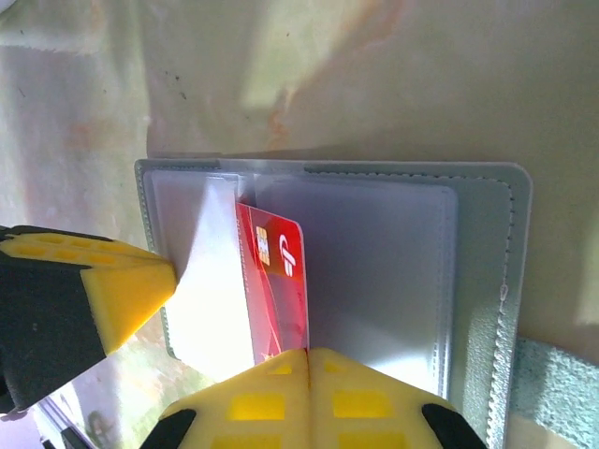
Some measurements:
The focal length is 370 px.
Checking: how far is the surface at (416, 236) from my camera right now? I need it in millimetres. 94
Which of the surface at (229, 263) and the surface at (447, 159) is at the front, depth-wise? surface at (447, 159)
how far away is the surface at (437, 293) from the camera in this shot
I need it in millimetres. 94
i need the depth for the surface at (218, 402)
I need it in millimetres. 66
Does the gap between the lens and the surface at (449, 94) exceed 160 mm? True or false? False.
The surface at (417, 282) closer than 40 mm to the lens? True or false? False.
